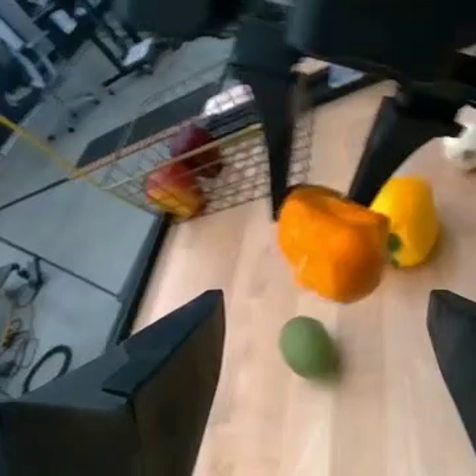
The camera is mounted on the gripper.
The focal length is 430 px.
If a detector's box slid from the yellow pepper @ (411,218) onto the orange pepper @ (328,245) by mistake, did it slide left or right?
Left.

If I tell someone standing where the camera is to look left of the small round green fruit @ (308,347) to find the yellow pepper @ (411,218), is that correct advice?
No.

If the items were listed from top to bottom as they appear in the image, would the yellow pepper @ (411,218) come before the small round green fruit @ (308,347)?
Yes.

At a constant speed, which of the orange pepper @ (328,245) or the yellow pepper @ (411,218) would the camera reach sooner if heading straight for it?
The orange pepper.

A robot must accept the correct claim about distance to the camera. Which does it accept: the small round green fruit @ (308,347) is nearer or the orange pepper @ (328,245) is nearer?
The orange pepper is nearer.

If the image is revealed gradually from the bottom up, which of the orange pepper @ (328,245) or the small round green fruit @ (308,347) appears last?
The orange pepper.

